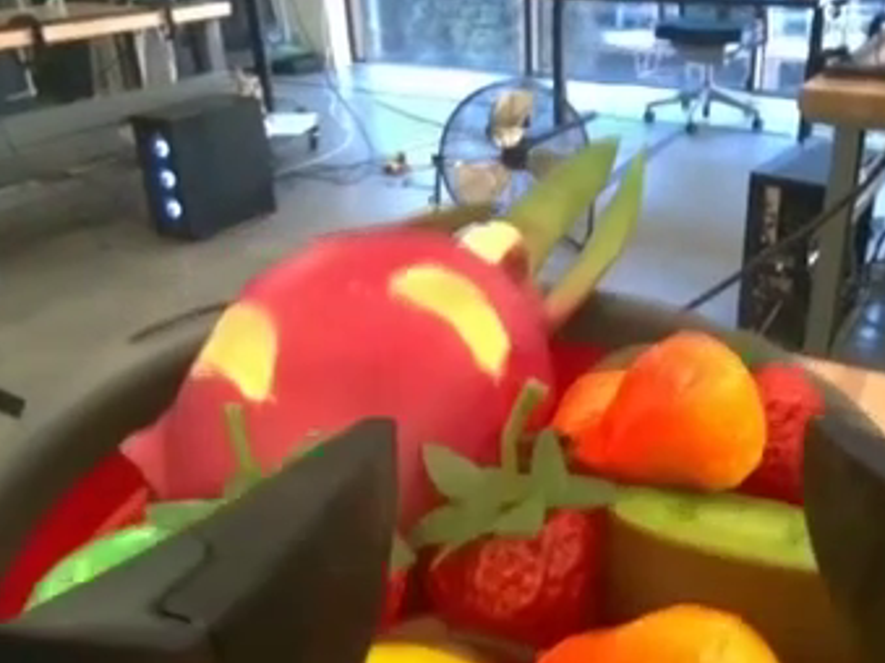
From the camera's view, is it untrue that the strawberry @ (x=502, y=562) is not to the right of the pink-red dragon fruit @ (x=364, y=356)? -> Yes
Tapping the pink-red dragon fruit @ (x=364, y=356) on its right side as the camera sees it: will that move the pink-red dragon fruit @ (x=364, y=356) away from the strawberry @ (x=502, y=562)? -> Yes
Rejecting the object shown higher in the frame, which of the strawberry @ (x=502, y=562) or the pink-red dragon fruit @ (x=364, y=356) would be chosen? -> The strawberry
